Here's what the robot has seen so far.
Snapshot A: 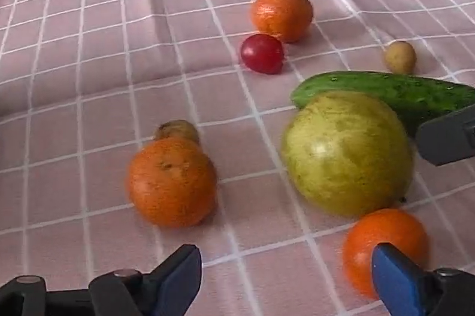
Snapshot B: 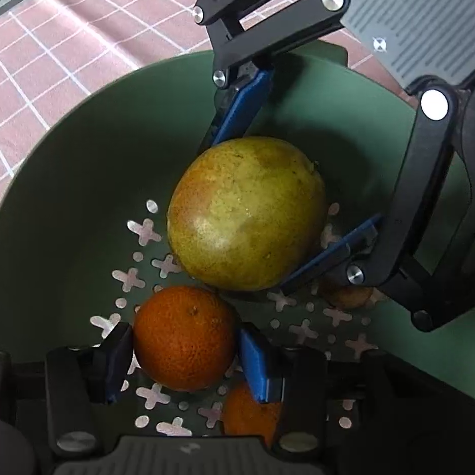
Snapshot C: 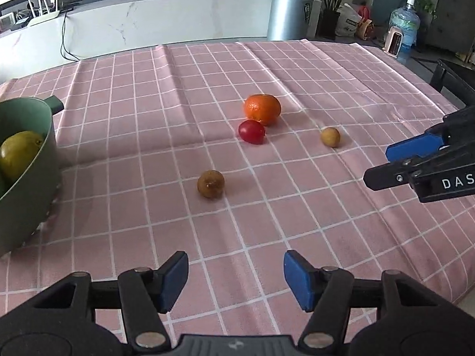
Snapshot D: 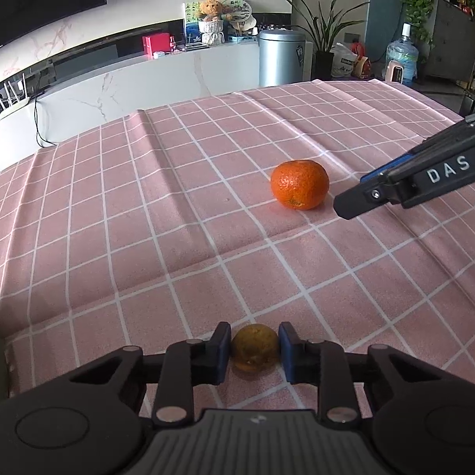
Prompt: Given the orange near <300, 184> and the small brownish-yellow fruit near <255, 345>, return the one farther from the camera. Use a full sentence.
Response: When the orange near <300, 184> and the small brownish-yellow fruit near <255, 345> are compared by camera distance, the farther is the orange.

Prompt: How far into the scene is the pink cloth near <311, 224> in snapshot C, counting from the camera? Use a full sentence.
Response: Looking through the camera, the pink cloth near <311, 224> in snapshot C is about 27 centimeters away.

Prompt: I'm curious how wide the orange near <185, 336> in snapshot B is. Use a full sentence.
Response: Width-wise, the orange near <185, 336> in snapshot B comes in at 4 centimeters.

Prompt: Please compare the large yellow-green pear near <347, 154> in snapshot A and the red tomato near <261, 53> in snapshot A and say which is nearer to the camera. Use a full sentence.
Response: Comparing the large yellow-green pear near <347, 154> in snapshot A and the red tomato near <261, 53> in snapshot A, the smaller distance from the camera belongs to the large yellow-green pear.

